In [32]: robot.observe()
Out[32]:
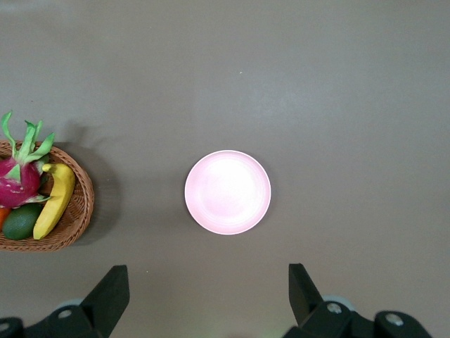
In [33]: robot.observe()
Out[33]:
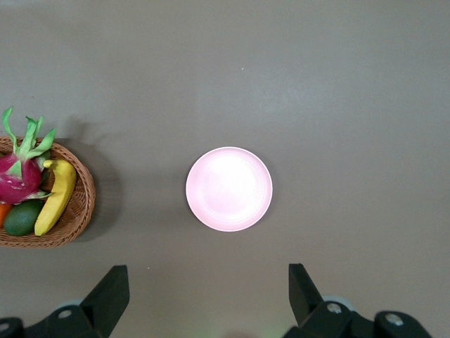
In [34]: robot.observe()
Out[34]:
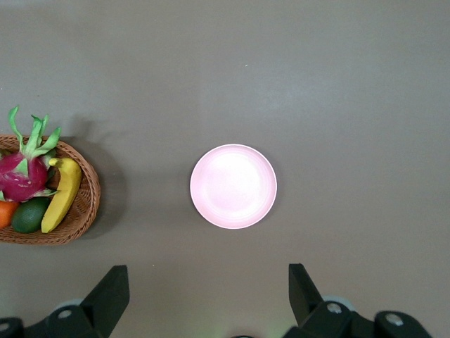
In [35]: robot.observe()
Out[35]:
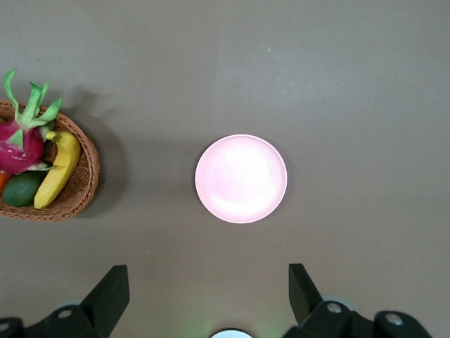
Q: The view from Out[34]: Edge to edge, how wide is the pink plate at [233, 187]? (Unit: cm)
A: 19.8 centimeters
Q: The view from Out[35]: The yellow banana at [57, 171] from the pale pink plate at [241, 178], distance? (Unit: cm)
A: 38.7 centimeters
